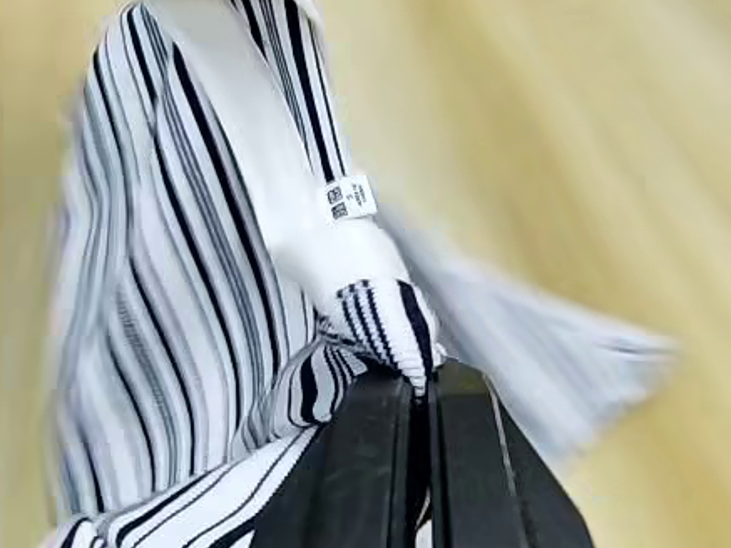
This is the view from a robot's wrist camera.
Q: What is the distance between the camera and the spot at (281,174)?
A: 11.6 cm
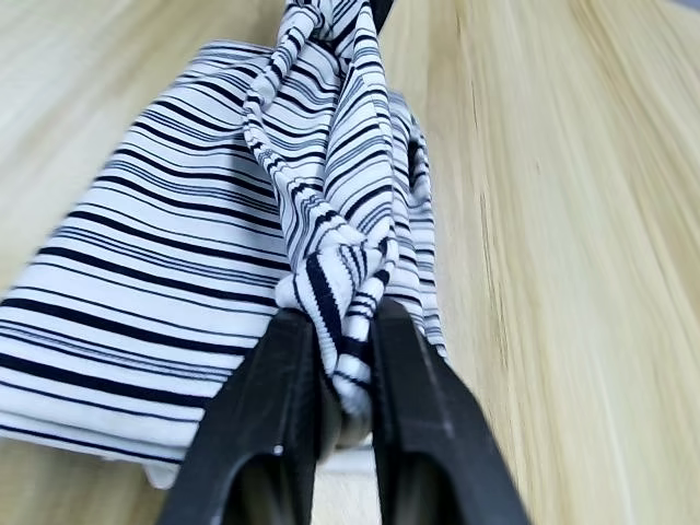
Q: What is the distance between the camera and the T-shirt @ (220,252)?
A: 14.6 cm
